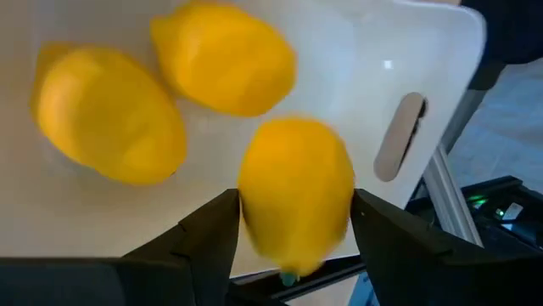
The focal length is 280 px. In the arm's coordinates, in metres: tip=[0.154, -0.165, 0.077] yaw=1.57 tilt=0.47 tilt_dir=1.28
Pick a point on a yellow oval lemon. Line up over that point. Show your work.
Yellow oval lemon: at (295, 191)
Spot straight below the gripper: (298, 203)
Offset right in the image ~ -0.006 m
Offset up in the image ~ 0.012 m
Image right, in the arm's axes = (cos(yaw), sin(yaw)) = (cos(1.57), sin(1.57)) = (0.001, 1.000)
Image up, in the arm's axes = (-sin(yaw), cos(yaw)) = (-1.000, 0.001)
Move = offset right * image right + offset up * image up = -0.006 * (0.001, 1.000) + 0.012 * (-1.000, 0.001) = (-0.012, -0.006) m
New position = tip + move = (0.154, -0.165) + (-0.012, -0.006) = (0.142, -0.171) m
Distance to move = sqrt((-0.012)**2 + (-0.006)**2) = 0.013 m
Already lined up (within 0.02 m)? 0.013 < 0.02, so yes
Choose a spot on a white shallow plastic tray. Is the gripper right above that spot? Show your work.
White shallow plastic tray: at (407, 51)
Spot straight below the gripper: (298, 203)
Offset right in the image ~ 0.083 m
Offset up in the image ~ 0.049 m
Image right, in the arm's axes = (cos(yaw), sin(yaw)) = (cos(1.57), sin(1.57)) = (0.001, 1.000)
Image up, in the arm's axes = (-sin(yaw), cos(yaw)) = (-1.000, 0.001)
Move = offset right * image right + offset up * image up = 0.083 * (0.001, 1.000) + 0.049 * (-1.000, 0.001) = (-0.049, 0.083) m
New position = tip + move = (0.154, -0.165) + (-0.049, 0.083) = (0.105, -0.082) m
Distance to move = sqrt((-0.049)**2 + 0.083**2) = 0.096 m
Lined up (within 0.02 m)? 0.096 >= 0.02, so no
